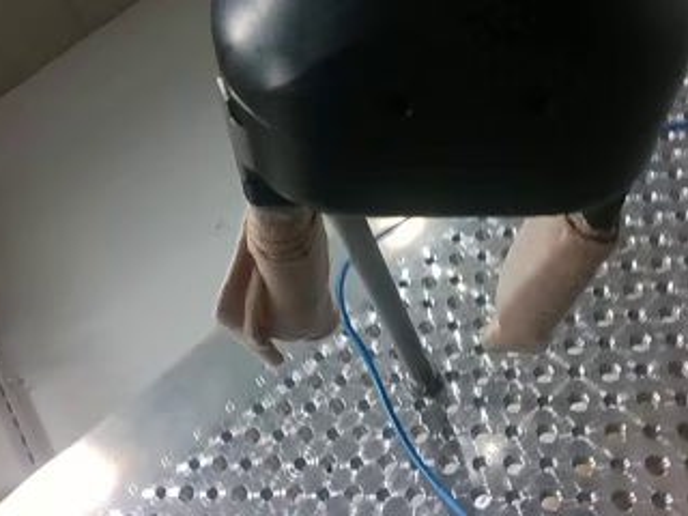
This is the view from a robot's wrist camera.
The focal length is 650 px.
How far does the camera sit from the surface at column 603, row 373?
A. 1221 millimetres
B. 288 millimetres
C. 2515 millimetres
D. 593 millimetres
B

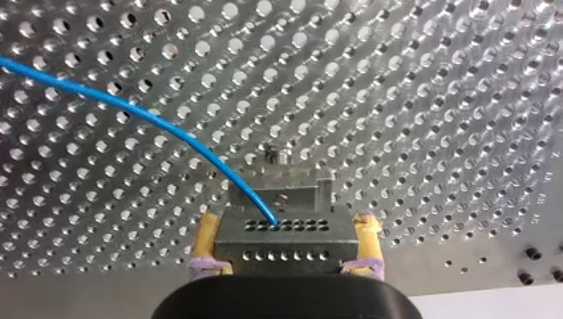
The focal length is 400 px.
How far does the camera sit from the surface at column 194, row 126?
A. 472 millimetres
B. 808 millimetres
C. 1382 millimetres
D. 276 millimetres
D

